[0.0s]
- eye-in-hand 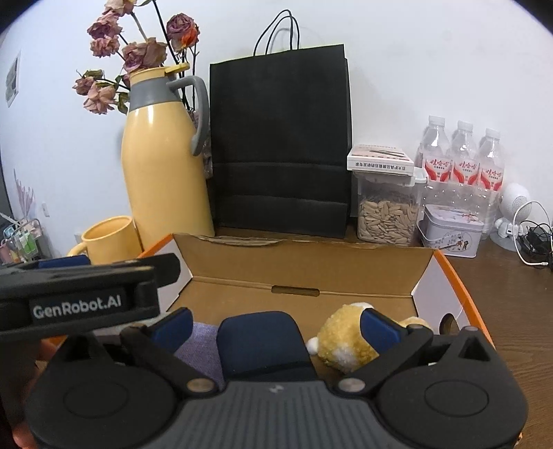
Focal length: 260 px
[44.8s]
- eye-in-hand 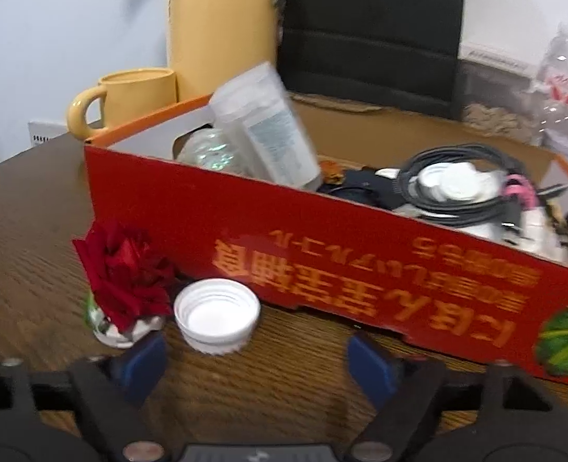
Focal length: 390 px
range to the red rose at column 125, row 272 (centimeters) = 16.9
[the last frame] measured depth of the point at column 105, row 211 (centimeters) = 21.3
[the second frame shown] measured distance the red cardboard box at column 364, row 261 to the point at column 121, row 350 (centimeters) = 12.4
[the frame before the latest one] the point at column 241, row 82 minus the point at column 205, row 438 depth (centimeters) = 34.5
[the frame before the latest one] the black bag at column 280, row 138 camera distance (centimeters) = 40.6
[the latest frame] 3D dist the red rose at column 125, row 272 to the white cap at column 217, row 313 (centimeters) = 4.8
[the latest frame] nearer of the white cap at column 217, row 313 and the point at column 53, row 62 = white cap at column 217, row 313
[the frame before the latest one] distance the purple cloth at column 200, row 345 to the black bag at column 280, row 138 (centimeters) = 34.0
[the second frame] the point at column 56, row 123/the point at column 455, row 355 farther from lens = point at column 56, row 123
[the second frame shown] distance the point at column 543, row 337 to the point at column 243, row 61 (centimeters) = 42.0
